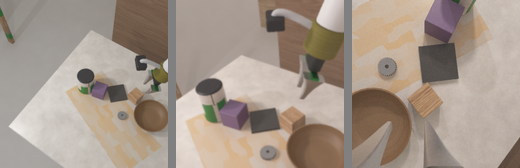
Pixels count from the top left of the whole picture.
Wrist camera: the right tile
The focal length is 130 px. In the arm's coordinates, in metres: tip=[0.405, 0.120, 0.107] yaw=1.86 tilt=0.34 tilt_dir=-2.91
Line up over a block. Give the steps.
Block: at (443, 18)
Where the gripper would land: (415, 106)
Error right in the picture ≈ 0.053 m
Error up in the picture ≈ 0.163 m
Picture right, in the arm's axes = (cos(yaw), sin(yaw)) = (cos(1.86), sin(1.86)) = (-0.285, 0.958)
Picture up, in the arm's axes = (-sin(yaw), cos(yaw)) = (-0.958, -0.285)
Move = error right × picture right + error up × picture up = 0.053 × (-0.285, 0.958) + 0.163 × (-0.958, -0.285) = (-0.171, 0.004) m
Goal = tip + move = (0.405, 0.120) + (-0.171, 0.004) = (0.234, 0.124) m
Distance to move = √((-0.171)² + 0.004²) = 0.171 m
Lined up before the move (within 0.02 m)? 0.171 ≥ 0.02, so no
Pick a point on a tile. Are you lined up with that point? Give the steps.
Tile: at (438, 62)
Where the gripper would land: (415, 106)
Error right in the picture ≈ 0.050 m
Error up in the picture ≈ 0.093 m
Picture right, in the arm's axes = (cos(yaw), sin(yaw)) = (cos(1.86), sin(1.86)) = (-0.285, 0.958)
Picture up, in the arm's axes = (-sin(yaw), cos(yaw)) = (-0.958, -0.285)
Move = error right × picture right + error up × picture up = 0.050 × (-0.285, 0.958) + 0.093 × (-0.958, -0.285) = (-0.103, 0.021) m
Goal = tip + move = (0.405, 0.120) + (-0.103, 0.021) = (0.302, 0.141) m
Distance to move = √((-0.103)² + 0.021²) = 0.105 m
Lined up (within 0.02 m)? 0.105 ≥ 0.02, so no
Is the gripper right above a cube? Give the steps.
Cube: at (425, 100)
Where the gripper would land: (415, 106)
Error right in the picture ≈ 0.021 m
Error up in the picture ≈ 0.018 m
Picture right, in the arm's axes = (cos(yaw), sin(yaw)) = (cos(1.86), sin(1.86)) = (-0.285, 0.958)
Picture up, in the arm's axes = (-sin(yaw), cos(yaw)) = (-0.958, -0.285)
Move = error right × picture right + error up × picture up = 0.021 × (-0.285, 0.958) + 0.018 × (-0.958, -0.285) = (-0.023, 0.015) m
Goal = tip + move = (0.405, 0.120) + (-0.023, 0.015) = (0.382, 0.135) m
Distance to move = √((-0.023)² + 0.015²) = 0.027 m
Lined up (within 0.02 m)? 0.027 ≥ 0.02, so no
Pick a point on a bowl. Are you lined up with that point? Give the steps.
Bowl: at (369, 119)
Where the gripper would land: (415, 106)
Error right in the picture ≈ -0.095 m
Error up in the picture ≈ -0.025 m
Picture right, in the arm's axes = (cos(yaw), sin(yaw)) = (cos(1.86), sin(1.86)) = (-0.285, 0.958)
Picture up, in the arm's axes = (-sin(yaw), cos(yaw)) = (-0.958, -0.285)
Move = error right × picture right + error up × picture up = -0.095 × (-0.285, 0.958) + (-0.025) × (-0.958, -0.285) = (0.051, -0.084) m
Goal = tip + move = (0.405, 0.120) + (0.051, -0.084) = (0.456, 0.036) m
Distance to move = √(0.051² + (-0.084)²) = 0.098 m
Lined up (within 0.02 m)? 0.098 ≥ 0.02, so no
